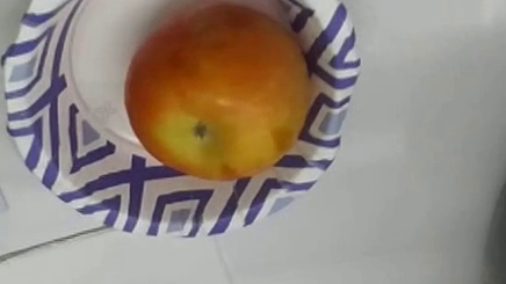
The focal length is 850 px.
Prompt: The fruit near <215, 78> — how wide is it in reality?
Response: 74 millimetres

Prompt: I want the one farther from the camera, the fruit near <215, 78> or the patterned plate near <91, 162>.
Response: the patterned plate

